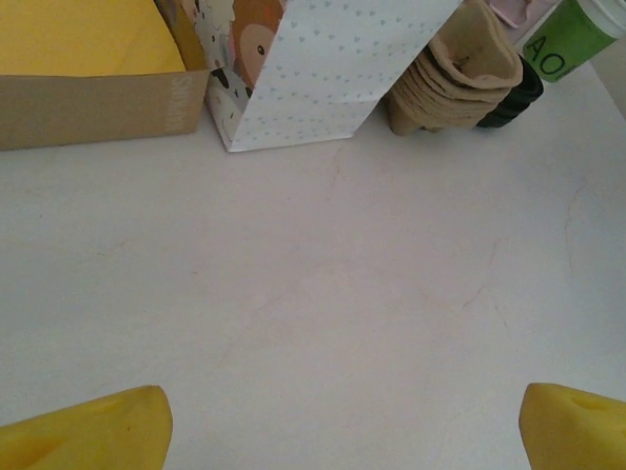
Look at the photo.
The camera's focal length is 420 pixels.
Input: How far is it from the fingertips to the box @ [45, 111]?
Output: roughly 22.1 centimetres
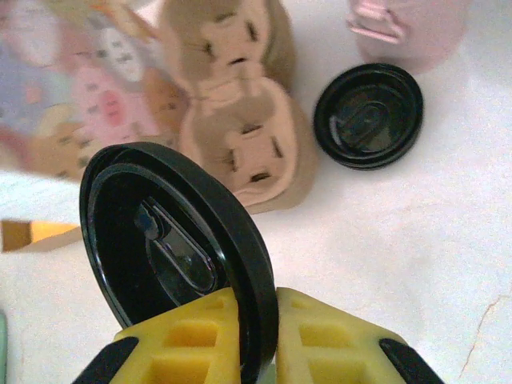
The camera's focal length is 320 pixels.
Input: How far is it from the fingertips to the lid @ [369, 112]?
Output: roughly 23.5 centimetres
